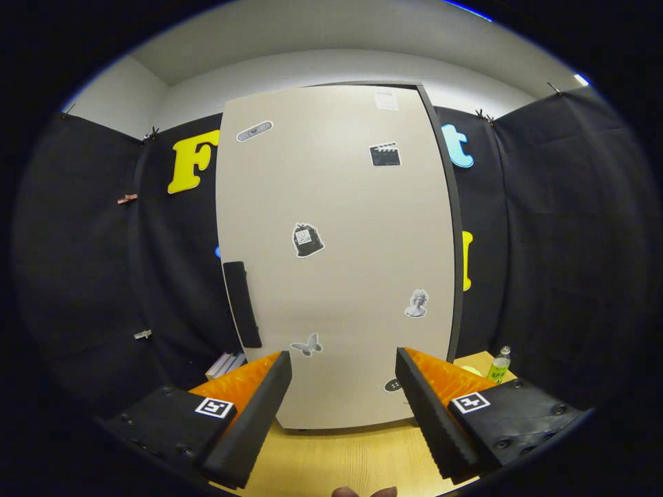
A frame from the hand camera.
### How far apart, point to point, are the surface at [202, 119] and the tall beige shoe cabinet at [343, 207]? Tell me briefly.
Roughly 104.6 cm.

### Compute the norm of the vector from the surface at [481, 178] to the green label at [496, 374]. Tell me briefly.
Approximately 95.6 cm.

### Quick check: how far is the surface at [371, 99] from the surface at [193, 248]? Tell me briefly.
It comes to 87.1 cm.

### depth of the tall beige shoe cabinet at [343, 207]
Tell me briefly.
It's about 30.6 cm away.

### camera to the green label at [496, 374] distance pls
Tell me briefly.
The depth is 45.3 cm.

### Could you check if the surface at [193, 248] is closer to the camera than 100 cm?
Yes

